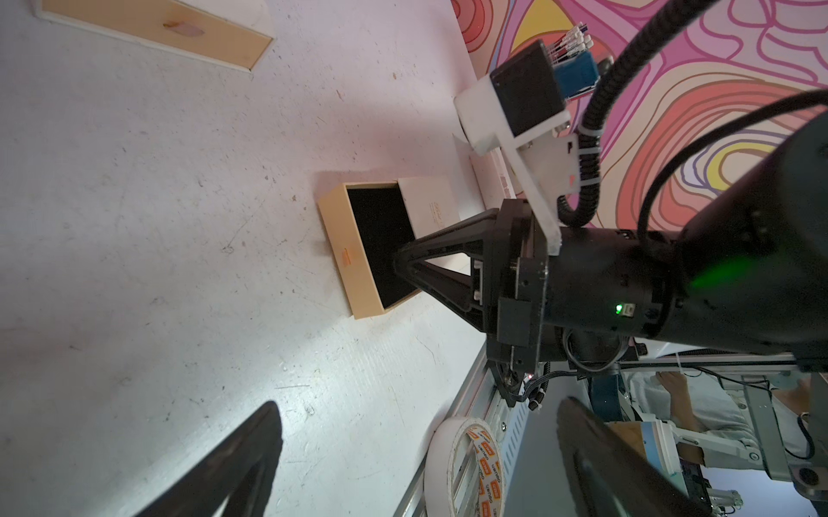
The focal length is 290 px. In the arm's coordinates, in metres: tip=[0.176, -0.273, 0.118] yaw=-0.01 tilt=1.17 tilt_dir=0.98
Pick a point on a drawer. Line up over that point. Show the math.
Drawer: pixel (165, 22)
Spot straight below the gripper: (260, 406)
Error right in the image ≈ -0.092 m
Error up in the image ≈ 0.164 m
Image right, in the arm's axes = (cos(yaw), sin(yaw)) = (cos(-0.01), sin(-0.01)) = (1.000, -0.010)
Image up, in the arm's axes = (-sin(yaw), cos(yaw)) = (0.010, 1.000)
Move = error right · image right + error up · image up = -0.092 · (1.000, -0.010) + 0.164 · (0.010, 1.000) = (-0.090, 0.165) m
Target = tip + move = (0.176, -0.273) + (-0.090, 0.165) = (0.086, -0.108) m
Length of the move = √((-0.090)² + 0.165²) = 0.188 m
Lined up already (within 0.02 m)? 0.188 ≥ 0.02, so no
